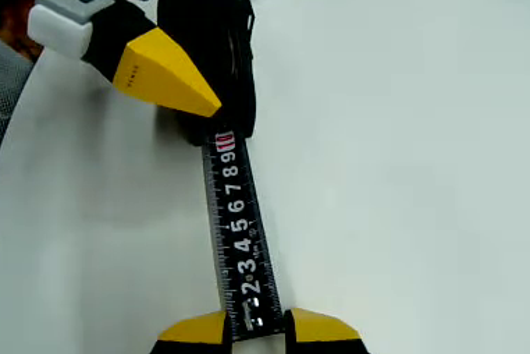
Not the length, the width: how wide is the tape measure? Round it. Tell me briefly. The real width of the tape measure is roughly 2 centimetres.
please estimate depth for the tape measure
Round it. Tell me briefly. The distance between the lens and the tape measure is 11 centimetres.
